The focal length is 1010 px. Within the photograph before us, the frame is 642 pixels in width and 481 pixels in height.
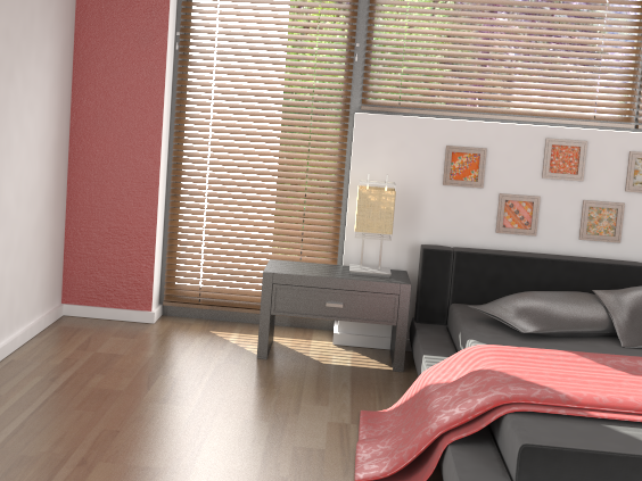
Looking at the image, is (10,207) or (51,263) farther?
(51,263)

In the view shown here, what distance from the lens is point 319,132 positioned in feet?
17.7

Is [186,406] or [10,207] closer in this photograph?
[186,406]

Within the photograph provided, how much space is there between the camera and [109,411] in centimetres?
387

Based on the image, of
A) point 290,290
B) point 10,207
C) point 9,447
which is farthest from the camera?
point 290,290

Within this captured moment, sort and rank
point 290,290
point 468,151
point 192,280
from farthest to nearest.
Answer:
point 192,280 > point 468,151 > point 290,290

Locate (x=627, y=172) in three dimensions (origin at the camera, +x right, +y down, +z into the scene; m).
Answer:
(1.51, -0.34, 5.11)

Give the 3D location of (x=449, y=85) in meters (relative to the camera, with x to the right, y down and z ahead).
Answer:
(0.67, -0.82, 5.37)

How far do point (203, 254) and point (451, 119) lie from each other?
60.9 inches

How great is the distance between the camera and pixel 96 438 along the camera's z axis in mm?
3561

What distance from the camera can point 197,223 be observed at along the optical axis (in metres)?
5.51

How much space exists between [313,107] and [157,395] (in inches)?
78.7

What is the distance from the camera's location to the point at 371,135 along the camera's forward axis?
513 centimetres

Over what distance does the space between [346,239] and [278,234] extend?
51cm

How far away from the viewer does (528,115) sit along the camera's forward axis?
5357mm

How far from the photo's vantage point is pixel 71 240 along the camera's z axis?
5.35 metres

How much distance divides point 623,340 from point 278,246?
1916 millimetres

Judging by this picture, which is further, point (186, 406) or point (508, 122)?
point (508, 122)

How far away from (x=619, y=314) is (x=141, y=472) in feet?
7.48

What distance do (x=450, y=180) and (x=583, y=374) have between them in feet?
5.69

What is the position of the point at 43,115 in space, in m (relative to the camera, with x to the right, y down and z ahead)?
(-1.34, -0.61, 4.80)

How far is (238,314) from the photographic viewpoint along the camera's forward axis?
5591 millimetres

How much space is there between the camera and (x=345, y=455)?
11.9ft
